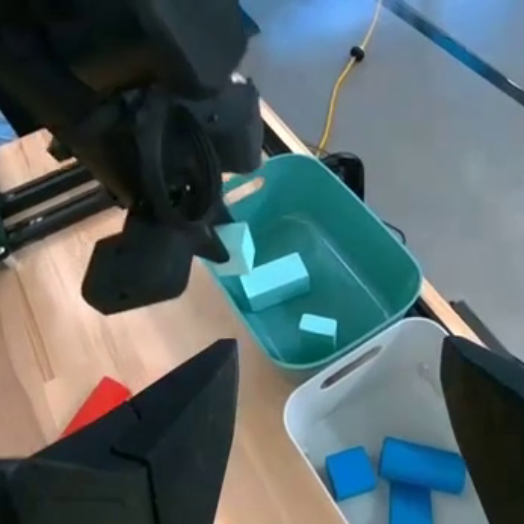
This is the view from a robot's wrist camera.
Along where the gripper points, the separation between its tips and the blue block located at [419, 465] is 0.196 meters.
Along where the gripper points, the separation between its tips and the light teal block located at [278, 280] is 0.326 meters.
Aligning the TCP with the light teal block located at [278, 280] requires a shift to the left.
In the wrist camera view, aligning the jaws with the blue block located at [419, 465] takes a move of 0.077 meters right and 0.208 meters down.
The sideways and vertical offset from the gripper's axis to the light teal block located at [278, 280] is 0.032 meters left and 0.110 meters down.
